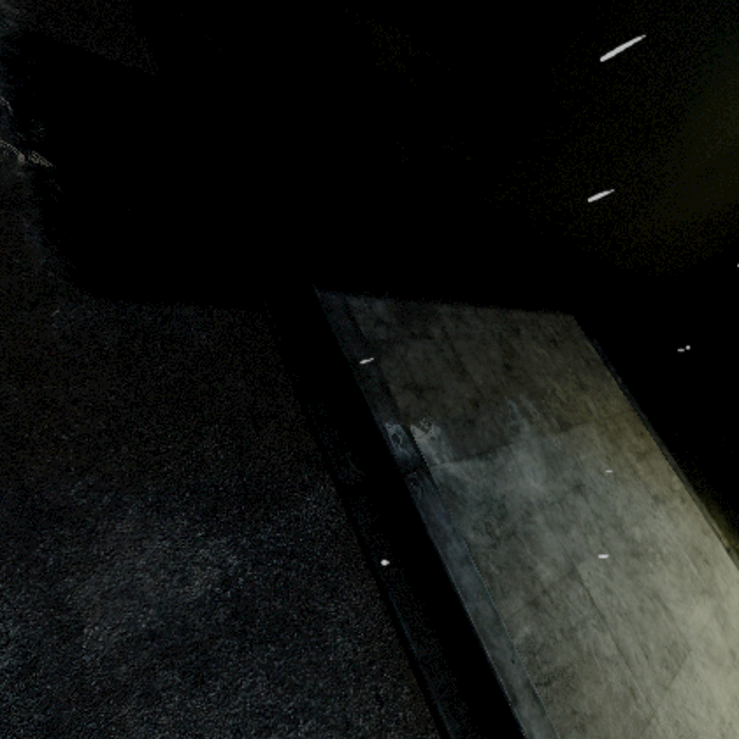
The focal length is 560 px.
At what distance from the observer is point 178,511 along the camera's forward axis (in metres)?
3.40

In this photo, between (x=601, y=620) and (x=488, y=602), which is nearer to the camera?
(x=488, y=602)

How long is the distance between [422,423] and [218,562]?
6.74 ft

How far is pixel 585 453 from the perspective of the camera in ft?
20.8

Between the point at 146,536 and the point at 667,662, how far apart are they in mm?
4762

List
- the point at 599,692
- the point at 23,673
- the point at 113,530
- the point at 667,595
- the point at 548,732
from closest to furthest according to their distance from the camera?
the point at 23,673, the point at 113,530, the point at 548,732, the point at 599,692, the point at 667,595

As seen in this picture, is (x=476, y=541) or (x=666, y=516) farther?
(x=666, y=516)

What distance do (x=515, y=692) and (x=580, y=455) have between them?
310 centimetres

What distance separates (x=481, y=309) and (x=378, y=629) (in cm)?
409

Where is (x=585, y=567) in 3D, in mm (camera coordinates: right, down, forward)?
(2034, 1839, 5096)

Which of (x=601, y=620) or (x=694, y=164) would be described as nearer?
(x=601, y=620)

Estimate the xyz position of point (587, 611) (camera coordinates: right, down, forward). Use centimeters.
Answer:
(191, 209, 475)

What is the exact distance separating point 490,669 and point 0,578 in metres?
2.91

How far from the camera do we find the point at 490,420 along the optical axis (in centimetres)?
549

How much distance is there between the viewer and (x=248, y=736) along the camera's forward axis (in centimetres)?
297

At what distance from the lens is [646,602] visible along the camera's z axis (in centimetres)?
540

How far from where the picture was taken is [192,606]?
3159 mm

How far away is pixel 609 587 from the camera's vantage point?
16.9 ft

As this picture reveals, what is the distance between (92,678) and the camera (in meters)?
2.73

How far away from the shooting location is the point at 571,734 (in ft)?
12.8

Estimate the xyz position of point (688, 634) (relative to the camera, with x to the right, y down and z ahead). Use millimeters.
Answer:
(3310, 2720, 5558)

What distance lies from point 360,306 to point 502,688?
323cm

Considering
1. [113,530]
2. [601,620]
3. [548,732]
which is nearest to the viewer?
[113,530]
